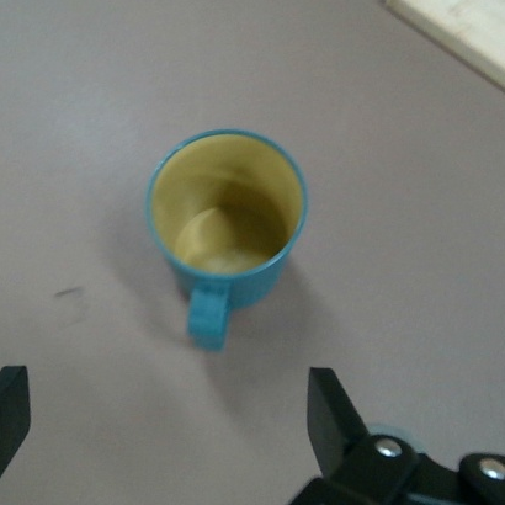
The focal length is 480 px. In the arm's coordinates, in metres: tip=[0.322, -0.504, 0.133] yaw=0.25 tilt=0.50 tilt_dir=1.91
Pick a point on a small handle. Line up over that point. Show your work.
Small handle: at (210, 311)
Spot straight below the gripper: (195, 406)
Gap right in the image: about 0.014 m
Gap up in the image: about 0.041 m
Image right, in the arm's axes = (cos(yaw), sin(yaw)) = (cos(0.25), sin(0.25)) = (0.969, 0.247)
Image up, in the arm's axes = (-sin(yaw), cos(yaw)) = (-0.247, 0.969)
Move = gap right * image right + gap up * image up = 0.014 * (0.969, 0.247) + 0.041 * (-0.247, 0.969) = (0.003, 0.043) m
New position = tip + move = (0.322, -0.504) + (0.003, 0.043) = (0.325, -0.461) m
Distance to move = sqrt(0.003^2 + 0.043^2) = 0.043 m
Already lined up (within 0.02 m)? 0.043 >= 0.02, so no
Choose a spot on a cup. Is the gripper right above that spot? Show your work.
Cup: at (226, 200)
Spot straight below the gripper: (195, 406)
Gap right in the image: about 0.023 m
Gap up in the image: about 0.132 m
Image right, in the arm's axes = (cos(yaw), sin(yaw)) = (cos(0.25), sin(0.25)) = (0.969, 0.247)
Image up, in the arm's axes = (-sin(yaw), cos(yaw)) = (-0.247, 0.969)
Move = gap right * image right + gap up * image up = 0.023 * (0.969, 0.247) + 0.132 * (-0.247, 0.969) = (-0.010, 0.134) m
New position = tip + move = (0.322, -0.504) + (-0.010, 0.134) = (0.312, -0.370) m
Distance to move = sqrt((-0.010)^2 + 0.134^2) = 0.134 m
Lined up (within 0.02 m)? 0.134 >= 0.02, so no
